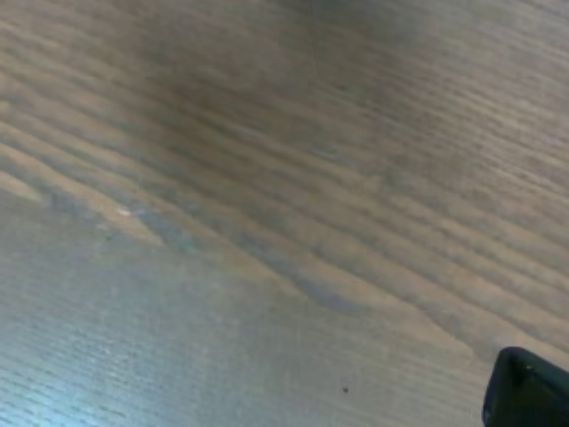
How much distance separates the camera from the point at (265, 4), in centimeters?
approx. 30.9 centimeters
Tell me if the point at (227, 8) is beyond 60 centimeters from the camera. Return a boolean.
false
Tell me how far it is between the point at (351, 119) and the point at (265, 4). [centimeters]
approx. 7.6 centimeters
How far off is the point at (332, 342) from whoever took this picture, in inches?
approx. 11.6 inches
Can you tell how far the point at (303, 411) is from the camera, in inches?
approx. 11.4 inches
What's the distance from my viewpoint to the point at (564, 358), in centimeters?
approx. 31.7 centimeters
